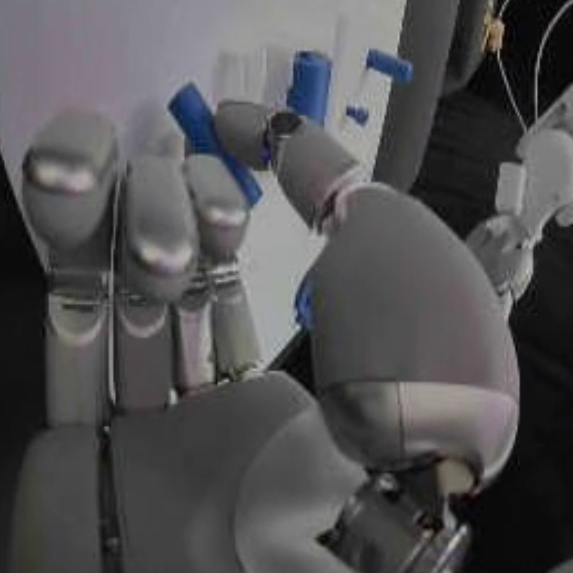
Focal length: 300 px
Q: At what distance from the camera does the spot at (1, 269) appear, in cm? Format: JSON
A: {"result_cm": 9.3}
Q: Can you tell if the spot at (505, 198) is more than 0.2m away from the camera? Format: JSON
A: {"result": true}
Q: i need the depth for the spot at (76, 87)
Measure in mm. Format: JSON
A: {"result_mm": 85}
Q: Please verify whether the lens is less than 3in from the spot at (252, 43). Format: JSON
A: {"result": false}
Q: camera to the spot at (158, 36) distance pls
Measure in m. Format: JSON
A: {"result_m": 0.100}
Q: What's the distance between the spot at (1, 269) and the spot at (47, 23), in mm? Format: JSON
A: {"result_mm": 85}
